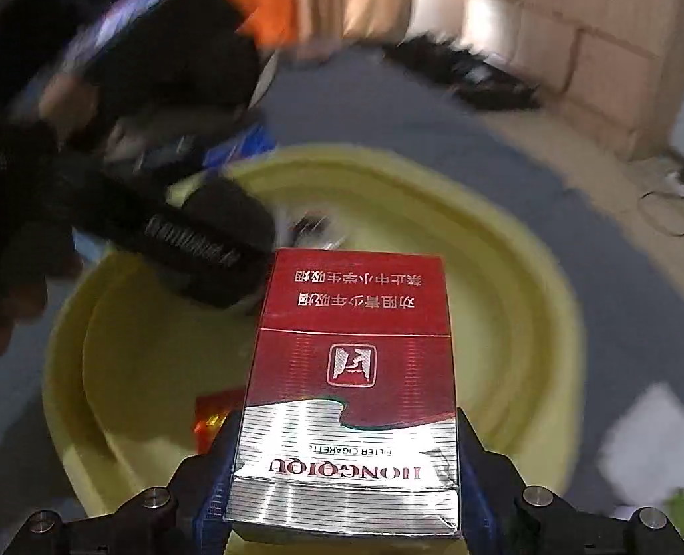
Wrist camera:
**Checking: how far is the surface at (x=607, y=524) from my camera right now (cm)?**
6.1 cm

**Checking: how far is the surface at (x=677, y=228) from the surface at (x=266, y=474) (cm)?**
178.4 cm

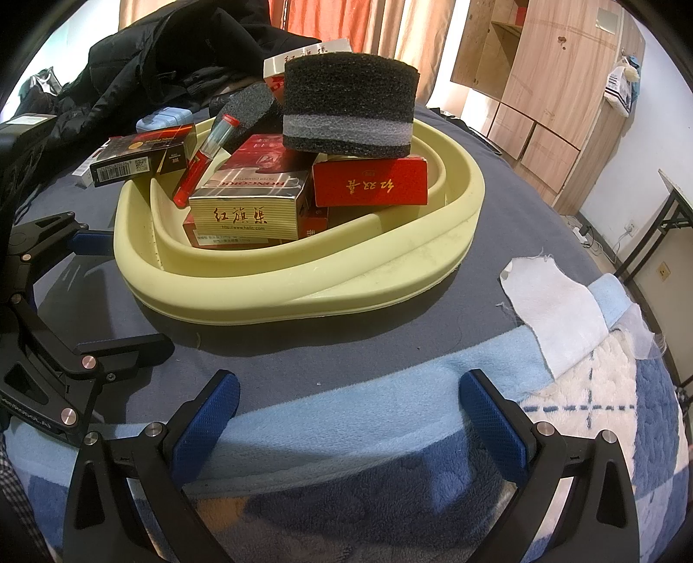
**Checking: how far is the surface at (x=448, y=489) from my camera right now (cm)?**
9.6 cm

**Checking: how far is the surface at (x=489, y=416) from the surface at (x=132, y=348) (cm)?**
16.6 cm

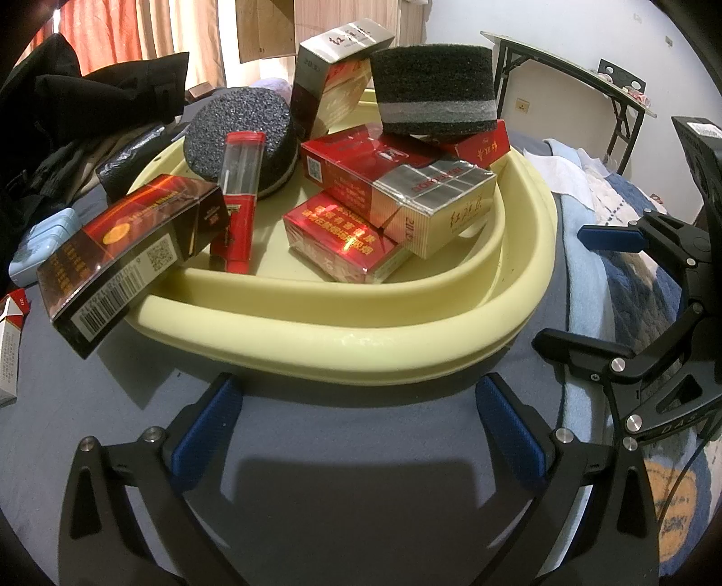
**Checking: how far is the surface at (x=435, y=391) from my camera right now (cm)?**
11.3 cm

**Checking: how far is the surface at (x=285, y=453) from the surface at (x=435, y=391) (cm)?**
6.9 cm

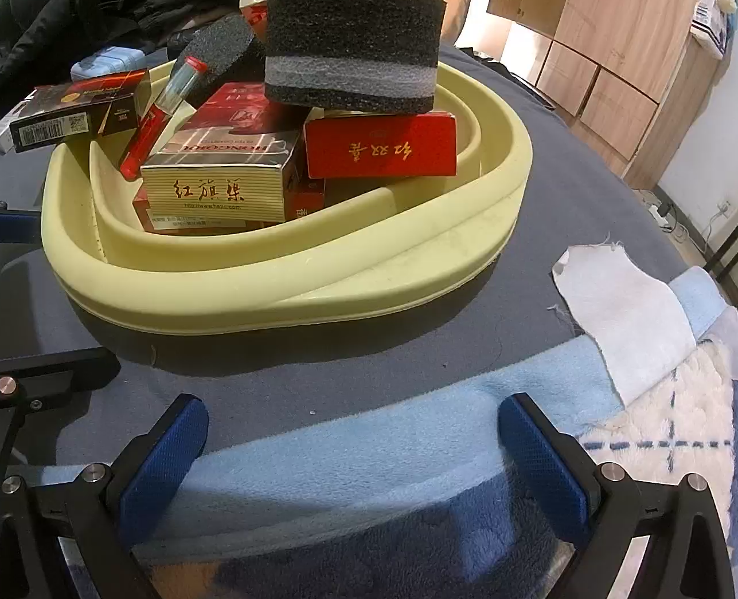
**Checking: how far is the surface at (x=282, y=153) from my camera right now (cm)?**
13.1 cm

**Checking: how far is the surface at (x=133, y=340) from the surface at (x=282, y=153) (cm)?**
10.1 cm

